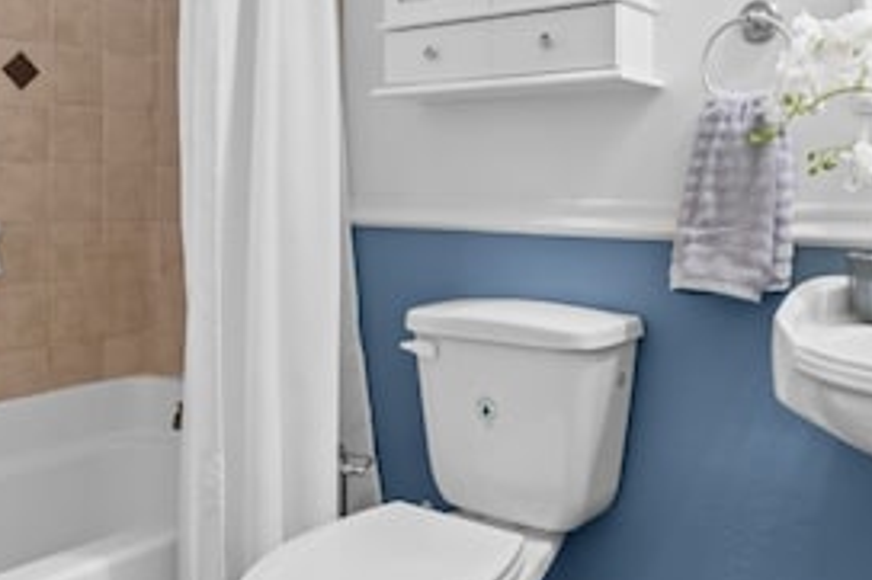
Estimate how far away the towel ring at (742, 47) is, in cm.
156.0
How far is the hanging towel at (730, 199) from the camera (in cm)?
150.0
